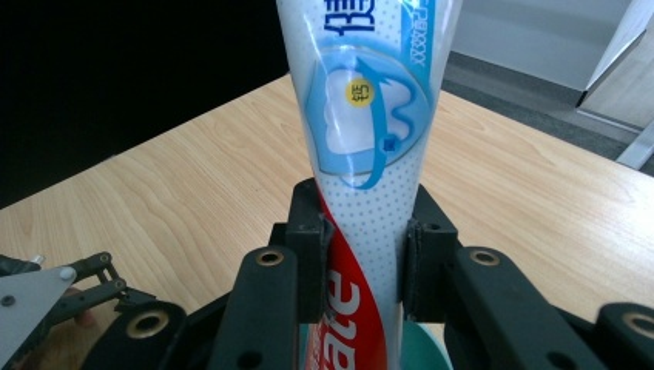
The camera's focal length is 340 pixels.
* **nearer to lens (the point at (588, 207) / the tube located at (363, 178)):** the tube located at (363, 178)
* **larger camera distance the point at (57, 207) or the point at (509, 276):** the point at (57, 207)
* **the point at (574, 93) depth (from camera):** 53.5 inches
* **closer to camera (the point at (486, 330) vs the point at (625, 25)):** the point at (486, 330)
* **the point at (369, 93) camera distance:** 2.7 inches
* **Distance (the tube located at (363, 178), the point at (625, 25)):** 67.3 inches
